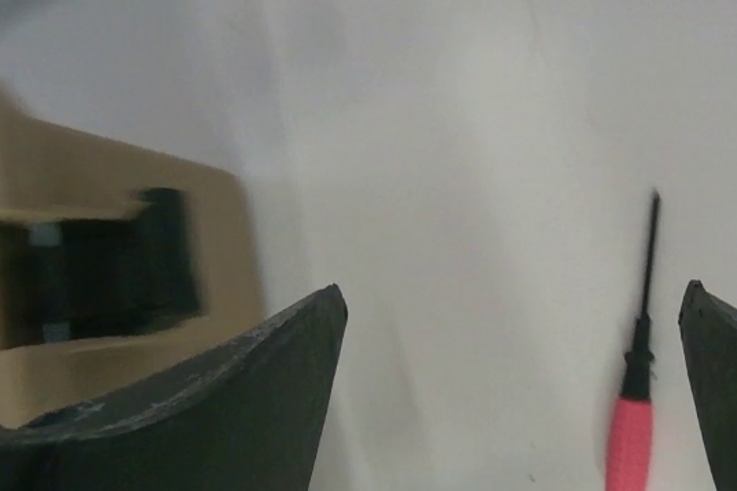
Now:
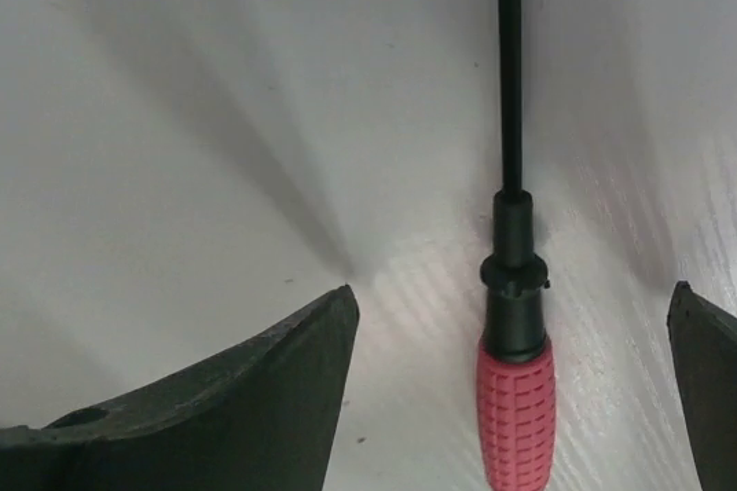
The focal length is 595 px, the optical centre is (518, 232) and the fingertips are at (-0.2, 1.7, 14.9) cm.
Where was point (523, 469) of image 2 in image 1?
[627, 482]
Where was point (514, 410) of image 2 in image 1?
[626, 436]
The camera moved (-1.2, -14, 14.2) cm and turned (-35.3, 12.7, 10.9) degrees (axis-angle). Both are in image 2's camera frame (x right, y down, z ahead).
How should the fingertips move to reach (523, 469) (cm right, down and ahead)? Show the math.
Same point in image 1: (627, 482)
Lens distortion: small
Without the rotation = (627, 482) rotated by (35.3, -12.7, -10.9) degrees = (496, 89)
Shift in y = 89 - 469 = -380 px
Pixels from centre = 89 - 232 = -143 px
Depth = (focal length * move down - pixels from centre * move ahead) / shift = (595 * (-14) - (-143) * 14.2) / (-380) = (-8330 - (-2030.6)) / (-380) = -6299.4 / (-380) = 16.6 cm
Right of the camera = (x - centre x) * depth / focal length = (523 - 518) * 16.6 / 595 = 0.1 cm
Down from the camera = (y - centre y) * depth / focal length = (469 - 232) * 16.6 / 595 = 6.6 cm
Offset = (right, down, depth) - fingertips = (0.1, 6.6, 16.6) - (-0.2, 1.7, 14.9) = (0.3, 4.9, 1.7) cm
Would closing now pinch that exact spot? no
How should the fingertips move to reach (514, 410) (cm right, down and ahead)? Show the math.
Same point in image 1: (626, 436)
Lens distortion: small
Without the rotation = (626, 436) rotated by (35.3, -12.7, -10.9) degrees = (489, 47)
Shift in y = 47 - 410 = -363 px
Pixels from centre = 47 - 232 = -185 px
Depth = (focal length * move down - pixels from centre * move ahead) / shift = (595 * (-14) - (-185) * 14.2) / (-363) = (-8330 - (-2627)) / (-363) = -5703 / (-363) = 15.7 cm
Right of the camera = (x - centre x) * depth / focal length = (514 - 518) * 15.7 / 595 = -0.1 cm
Down from the camera = (y - centre y) * depth / focal length = (410 - 232) * 15.7 / 595 = 4.7 cm
Offset = (right, down, depth) - fingertips = (-0.1, 4.7, 15.7) - (-0.2, 1.7, 14.9) = (0.1, 3.0, 0.8) cm
Would closing now pinch that exact spot? no
